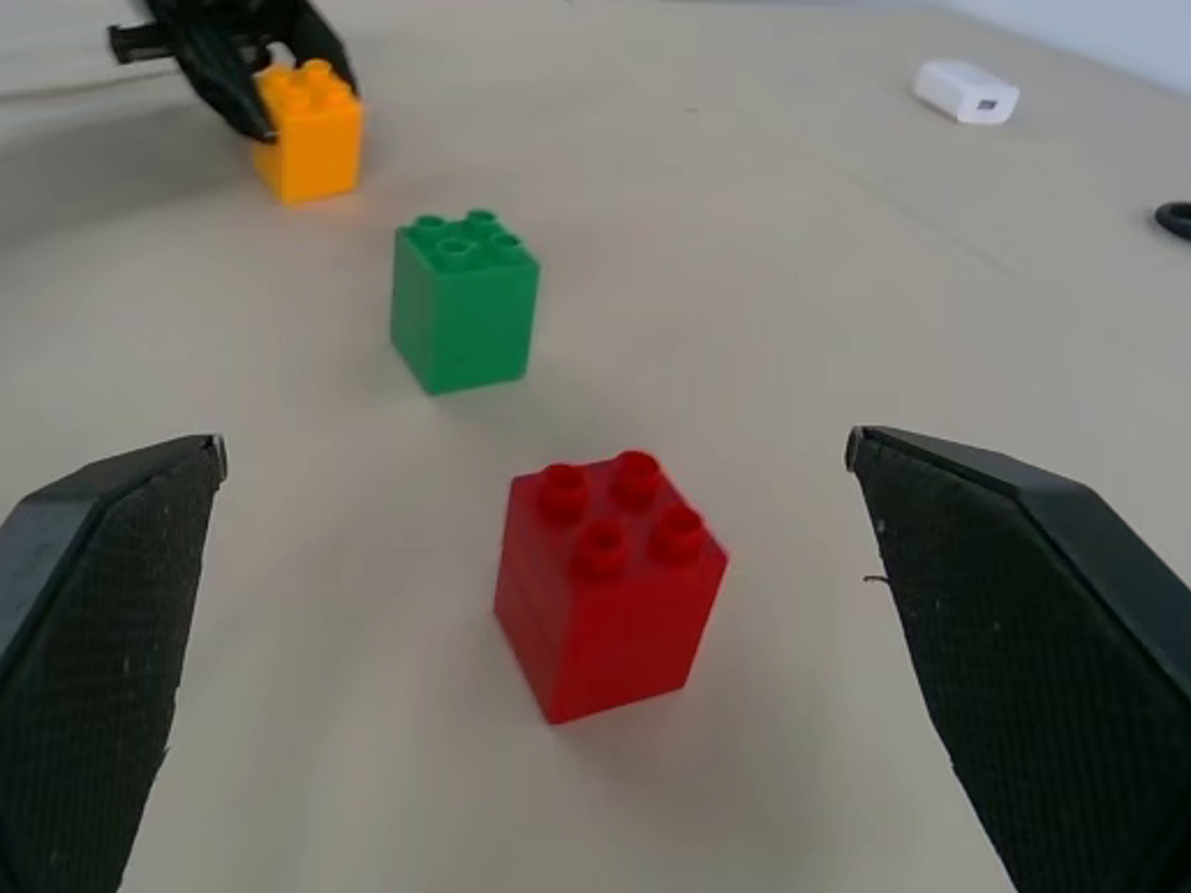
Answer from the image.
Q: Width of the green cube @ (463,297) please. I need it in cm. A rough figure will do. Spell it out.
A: Four centimetres
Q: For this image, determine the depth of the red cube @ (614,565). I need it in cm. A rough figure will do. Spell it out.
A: Sixteen centimetres
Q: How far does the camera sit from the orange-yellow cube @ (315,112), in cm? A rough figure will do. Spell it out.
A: Thirty-four centimetres
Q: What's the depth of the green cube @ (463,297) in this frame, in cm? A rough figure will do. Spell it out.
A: Twenty-five centimetres
